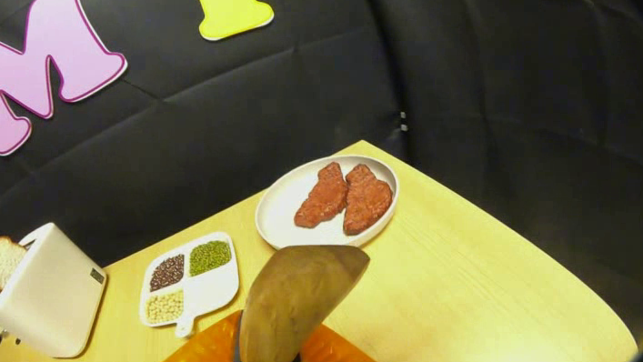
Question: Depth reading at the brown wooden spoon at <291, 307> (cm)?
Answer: 8.6 cm

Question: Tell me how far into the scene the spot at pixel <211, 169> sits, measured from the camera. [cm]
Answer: 56.6 cm

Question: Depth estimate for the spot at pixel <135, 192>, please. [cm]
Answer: 49.7 cm

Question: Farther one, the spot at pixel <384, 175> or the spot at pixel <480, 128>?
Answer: the spot at pixel <480, 128>

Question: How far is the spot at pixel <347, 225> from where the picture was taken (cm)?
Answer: 33.8 cm

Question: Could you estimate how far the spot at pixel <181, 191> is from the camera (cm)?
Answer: 54.8 cm

